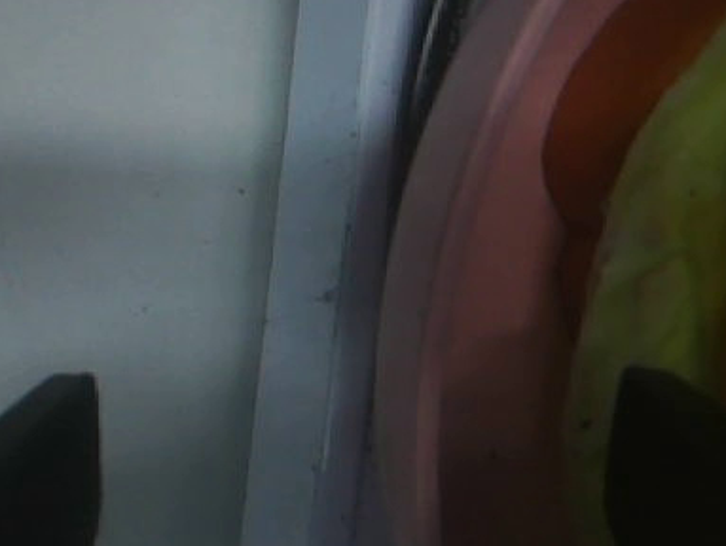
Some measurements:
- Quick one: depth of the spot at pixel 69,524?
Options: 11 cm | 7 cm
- 11 cm
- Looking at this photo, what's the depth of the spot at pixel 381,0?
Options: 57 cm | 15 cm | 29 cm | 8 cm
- 15 cm
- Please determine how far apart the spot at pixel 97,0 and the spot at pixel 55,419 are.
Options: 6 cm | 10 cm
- 10 cm
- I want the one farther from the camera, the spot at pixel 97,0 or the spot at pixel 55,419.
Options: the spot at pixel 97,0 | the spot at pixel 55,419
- the spot at pixel 97,0
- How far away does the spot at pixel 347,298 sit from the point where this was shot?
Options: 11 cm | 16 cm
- 16 cm
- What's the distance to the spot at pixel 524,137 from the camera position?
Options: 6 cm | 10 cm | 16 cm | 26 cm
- 16 cm
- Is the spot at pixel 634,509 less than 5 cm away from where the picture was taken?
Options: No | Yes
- No
